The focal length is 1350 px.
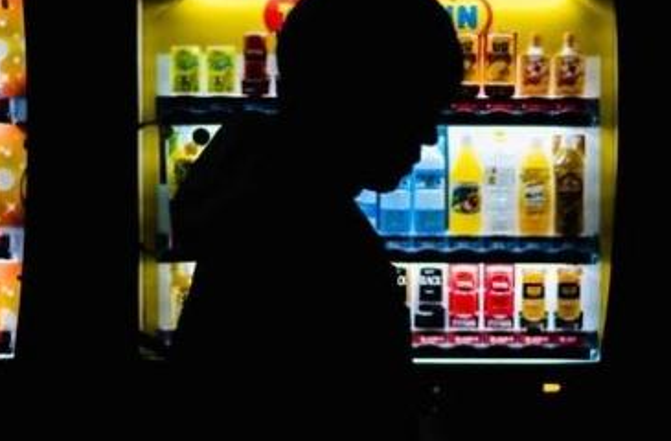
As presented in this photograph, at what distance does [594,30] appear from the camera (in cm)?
358

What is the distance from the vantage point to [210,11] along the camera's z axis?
366 cm

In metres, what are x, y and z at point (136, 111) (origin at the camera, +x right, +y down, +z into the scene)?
(-0.47, -0.26, 3.22)

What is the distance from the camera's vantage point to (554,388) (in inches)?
125

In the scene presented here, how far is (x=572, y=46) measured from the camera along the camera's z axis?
357cm

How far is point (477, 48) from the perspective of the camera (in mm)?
3550

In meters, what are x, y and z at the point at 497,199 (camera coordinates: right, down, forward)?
(0.44, -0.06, 3.64)

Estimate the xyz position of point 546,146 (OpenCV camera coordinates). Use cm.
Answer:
(58, -20, 368)

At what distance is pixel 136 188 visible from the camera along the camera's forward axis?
128 inches

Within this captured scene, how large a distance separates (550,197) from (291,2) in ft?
2.84

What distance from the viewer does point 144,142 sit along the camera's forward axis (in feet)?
11.5

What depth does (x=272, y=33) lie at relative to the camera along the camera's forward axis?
11.8 feet

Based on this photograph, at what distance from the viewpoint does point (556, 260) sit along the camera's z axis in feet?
11.0
